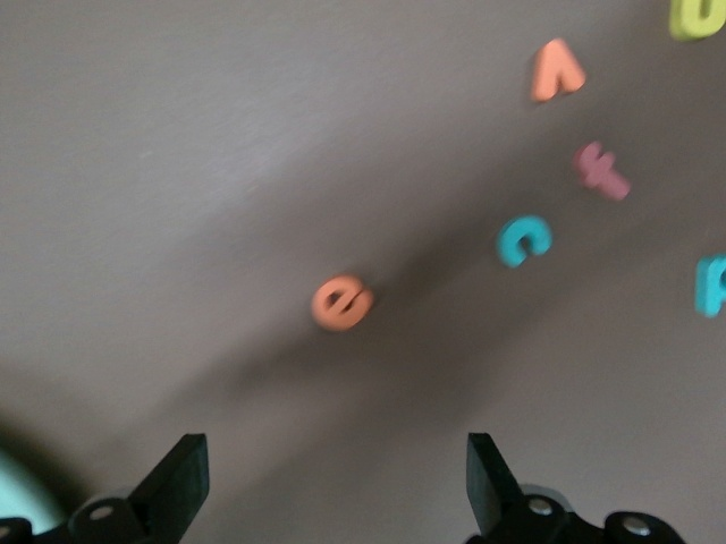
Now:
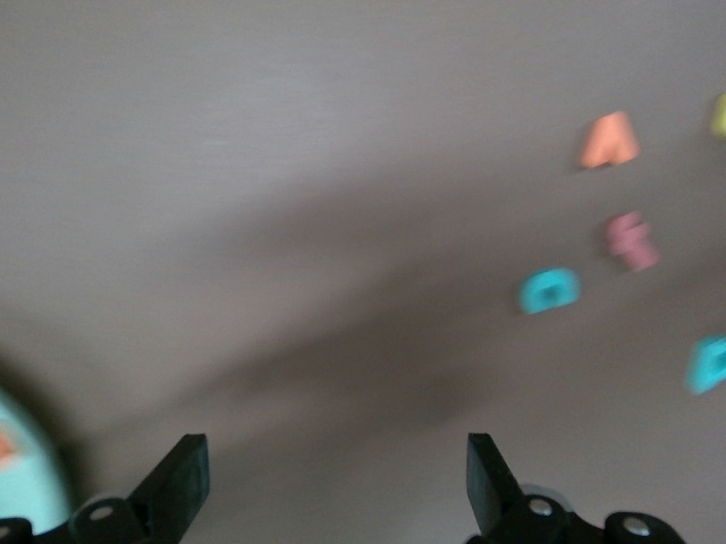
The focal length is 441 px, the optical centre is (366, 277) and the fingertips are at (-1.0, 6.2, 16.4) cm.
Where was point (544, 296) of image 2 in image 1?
[522, 246]
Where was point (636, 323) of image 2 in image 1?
[624, 258]
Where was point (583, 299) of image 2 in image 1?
[563, 242]
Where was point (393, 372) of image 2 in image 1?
[388, 355]
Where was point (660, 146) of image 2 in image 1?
[610, 66]
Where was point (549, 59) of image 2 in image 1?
out of view
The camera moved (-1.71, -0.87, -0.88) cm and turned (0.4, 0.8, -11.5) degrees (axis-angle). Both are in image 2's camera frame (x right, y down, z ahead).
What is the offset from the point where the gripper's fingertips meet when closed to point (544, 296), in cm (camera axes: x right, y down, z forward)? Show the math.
Match in image 1: (522, 246)
Lens distortion: small
With the camera's turn undone = (522, 246) rotated by (-0.4, -0.8, 11.5) degrees = (518, 280)
Shift in x = 518 - 544 = -26 px
Pixels from centre = 518 - 366 = 152 px
Depth = (focal length × move right - pixels from centre × move ahead) / shift = (441 × (-1.71) - 152 × (-0.88)) / (-26) = (-754.11 - (-133.76)) / (-26) = -620.35 / (-26) = 23.9 cm
Right of the camera = (x - centre x) × depth / focal length = (544 - 366) × 23.9 / 441 = 9.6 cm
Down from the camera = (y - centre y) × depth / focal length = (296 - 277) × 23.9 / 441 = 1.0 cm
From the fingertips = (right, down, depth) - fingertips = (9.6, 1.0, 23.9) - (-1.0, 6.2, 16.4) = (10.6, -5.2, 7.5) cm
If I closed now, would that point be between the fingertips? no
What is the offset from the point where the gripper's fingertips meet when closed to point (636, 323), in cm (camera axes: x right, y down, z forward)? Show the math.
Match in image 1: (624, 258)
Lens distortion: small, but the point shifts too little to triangulate reliably
Depth by eye ≈ 24.7 cm
Right of the camera ≈ 15.3 cm
Down from the camera ≈ 2.6 cm
From the fingertips = (right, down, depth) - fingertips = (15.3, 2.6, 24.7) - (-1.0, 6.2, 16.4) = (16.3, -3.6, 8.3) cm
If I closed now, would that point be between the fingertips? no
